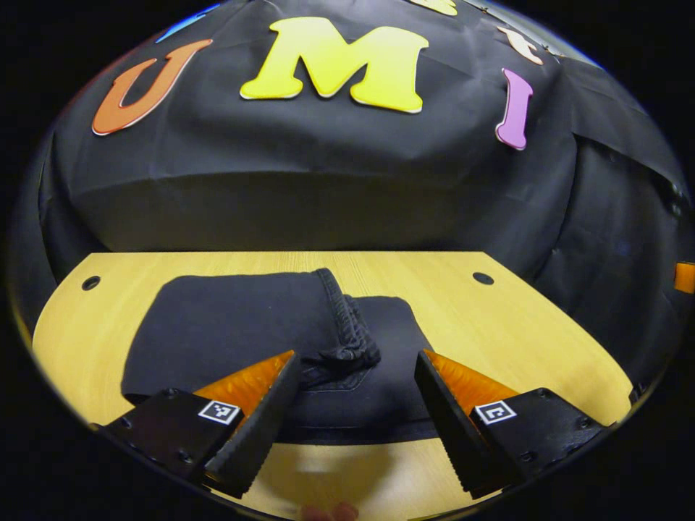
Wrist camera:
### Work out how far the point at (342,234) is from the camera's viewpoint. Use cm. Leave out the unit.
46.1

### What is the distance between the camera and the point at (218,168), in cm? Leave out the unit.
33.1

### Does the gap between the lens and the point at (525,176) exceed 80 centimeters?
No

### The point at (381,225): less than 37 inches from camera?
Yes

